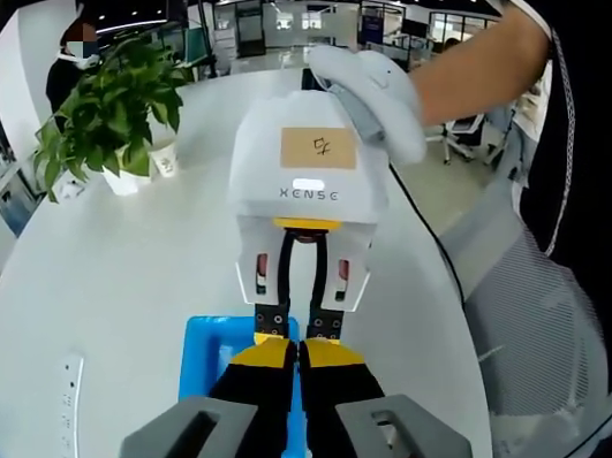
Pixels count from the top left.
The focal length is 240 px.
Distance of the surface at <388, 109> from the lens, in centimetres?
8.2 centimetres
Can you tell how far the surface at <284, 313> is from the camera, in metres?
0.154 metres
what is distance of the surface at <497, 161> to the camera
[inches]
76.1 inches
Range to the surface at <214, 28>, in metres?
3.643 metres
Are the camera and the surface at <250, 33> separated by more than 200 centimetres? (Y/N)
Y
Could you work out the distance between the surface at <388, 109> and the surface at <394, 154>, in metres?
0.021 metres
